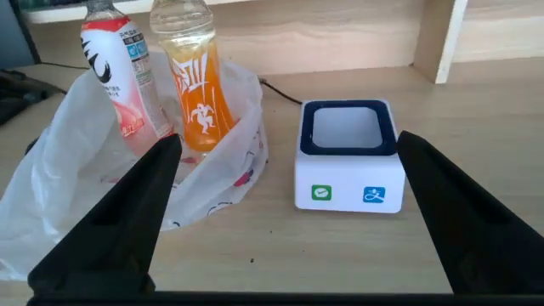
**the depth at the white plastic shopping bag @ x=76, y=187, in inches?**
roughly 12.6 inches

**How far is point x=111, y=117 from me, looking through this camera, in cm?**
roughly 42.3 centimeters

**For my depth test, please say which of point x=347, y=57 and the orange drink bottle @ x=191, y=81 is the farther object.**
point x=347, y=57

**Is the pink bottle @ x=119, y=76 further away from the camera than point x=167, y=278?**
yes

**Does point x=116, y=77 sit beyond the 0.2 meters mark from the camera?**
yes

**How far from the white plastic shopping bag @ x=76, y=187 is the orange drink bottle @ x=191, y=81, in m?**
roughly 0.180 meters

